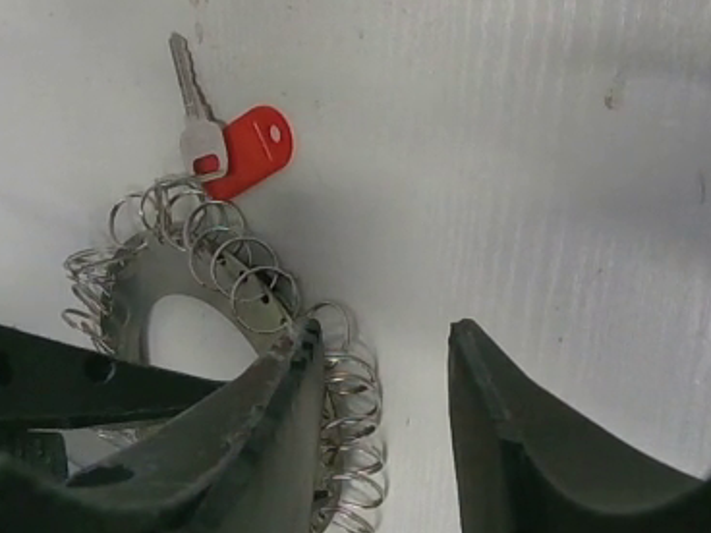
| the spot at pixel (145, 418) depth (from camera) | 8.0 inches |
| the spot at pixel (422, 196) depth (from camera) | 8.7 inches |
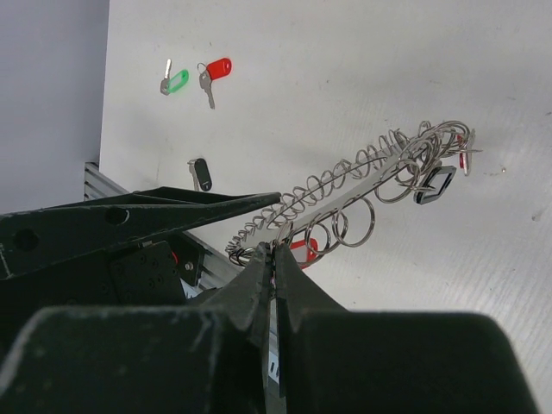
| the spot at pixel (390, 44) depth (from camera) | 12.0 inches |
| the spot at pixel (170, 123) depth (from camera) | 20.6 inches |
